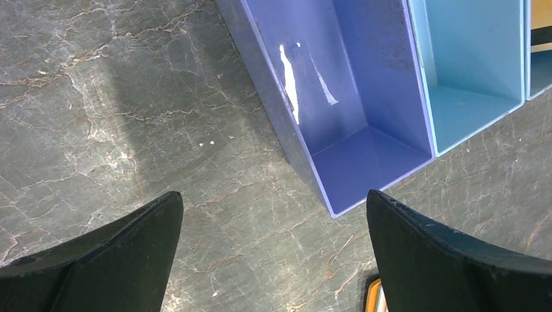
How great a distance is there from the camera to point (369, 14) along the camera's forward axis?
0.178 metres

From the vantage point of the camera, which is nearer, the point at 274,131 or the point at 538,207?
the point at 274,131

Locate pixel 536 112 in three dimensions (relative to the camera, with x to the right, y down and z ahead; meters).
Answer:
(0.267, -0.044, 0.324)

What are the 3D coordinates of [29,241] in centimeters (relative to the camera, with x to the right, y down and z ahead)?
(-15.7, 5.4, 20.2)

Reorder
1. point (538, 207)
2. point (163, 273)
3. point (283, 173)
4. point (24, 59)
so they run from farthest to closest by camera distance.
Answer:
point (538, 207) > point (283, 173) > point (24, 59) > point (163, 273)

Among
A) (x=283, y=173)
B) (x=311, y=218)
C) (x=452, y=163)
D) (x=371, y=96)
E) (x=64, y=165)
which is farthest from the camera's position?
(x=452, y=163)

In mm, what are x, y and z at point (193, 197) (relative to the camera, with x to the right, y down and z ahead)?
(-59, 29, 229)

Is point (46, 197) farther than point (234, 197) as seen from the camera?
No

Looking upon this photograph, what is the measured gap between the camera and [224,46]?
201mm

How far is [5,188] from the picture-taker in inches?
7.37

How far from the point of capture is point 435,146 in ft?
0.623

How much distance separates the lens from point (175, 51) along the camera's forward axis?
0.632 feet

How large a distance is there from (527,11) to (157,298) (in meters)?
0.235

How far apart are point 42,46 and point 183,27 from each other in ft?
0.246

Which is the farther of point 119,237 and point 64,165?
point 64,165

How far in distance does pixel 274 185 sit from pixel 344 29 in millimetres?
123

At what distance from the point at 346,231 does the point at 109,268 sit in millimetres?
237

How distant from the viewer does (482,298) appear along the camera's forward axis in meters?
0.065

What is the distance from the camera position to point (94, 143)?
195mm

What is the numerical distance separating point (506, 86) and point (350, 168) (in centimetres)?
11.5

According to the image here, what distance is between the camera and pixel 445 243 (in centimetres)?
8.5

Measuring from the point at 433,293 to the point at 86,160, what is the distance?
0.198 m

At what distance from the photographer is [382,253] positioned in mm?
127
